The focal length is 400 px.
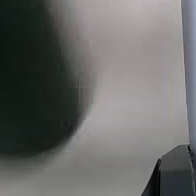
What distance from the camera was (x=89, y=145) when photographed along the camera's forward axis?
152mm

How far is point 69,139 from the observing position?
0.155 metres

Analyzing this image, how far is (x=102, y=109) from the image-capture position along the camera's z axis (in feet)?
0.513

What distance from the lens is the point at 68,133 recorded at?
15.6 centimetres

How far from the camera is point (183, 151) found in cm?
8.5
